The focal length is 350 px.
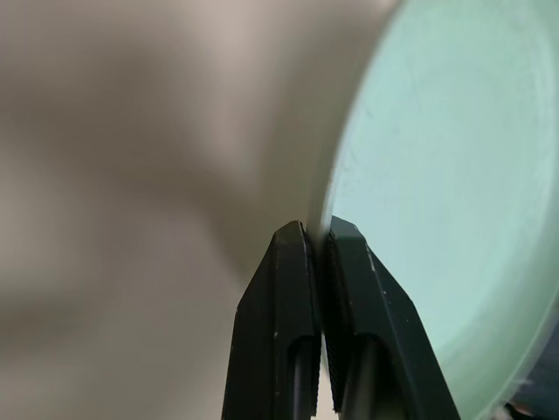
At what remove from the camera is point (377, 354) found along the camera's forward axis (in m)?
0.06

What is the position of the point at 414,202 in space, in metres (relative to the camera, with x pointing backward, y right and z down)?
(-0.130, 0.052, -0.003)

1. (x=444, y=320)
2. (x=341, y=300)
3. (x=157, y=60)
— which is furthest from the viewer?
(x=444, y=320)

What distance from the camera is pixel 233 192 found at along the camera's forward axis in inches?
5.00

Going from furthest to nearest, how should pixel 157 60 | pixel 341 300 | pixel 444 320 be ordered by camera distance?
pixel 444 320, pixel 157 60, pixel 341 300

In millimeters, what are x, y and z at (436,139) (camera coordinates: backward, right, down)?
(-131, 62, -27)

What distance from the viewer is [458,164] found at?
0.469 feet

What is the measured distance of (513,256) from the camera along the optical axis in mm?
185

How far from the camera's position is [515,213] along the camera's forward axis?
180mm

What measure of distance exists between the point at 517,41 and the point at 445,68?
0.154 feet

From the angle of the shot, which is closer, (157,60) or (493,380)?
(157,60)

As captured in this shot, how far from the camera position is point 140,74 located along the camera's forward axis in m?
0.11

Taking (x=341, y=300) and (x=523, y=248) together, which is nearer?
(x=341, y=300)

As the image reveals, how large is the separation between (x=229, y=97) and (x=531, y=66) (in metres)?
0.14

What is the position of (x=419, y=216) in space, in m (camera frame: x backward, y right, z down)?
(-0.133, 0.056, 0.002)

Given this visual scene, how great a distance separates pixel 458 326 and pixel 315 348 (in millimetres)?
134

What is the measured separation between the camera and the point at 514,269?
0.18 m

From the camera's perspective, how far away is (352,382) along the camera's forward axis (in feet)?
0.21

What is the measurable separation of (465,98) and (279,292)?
0.397 ft

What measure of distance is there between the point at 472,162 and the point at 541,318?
0.10 m

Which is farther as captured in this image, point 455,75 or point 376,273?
point 455,75

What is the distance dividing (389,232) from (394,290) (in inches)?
2.33

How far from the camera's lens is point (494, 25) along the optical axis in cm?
13.4
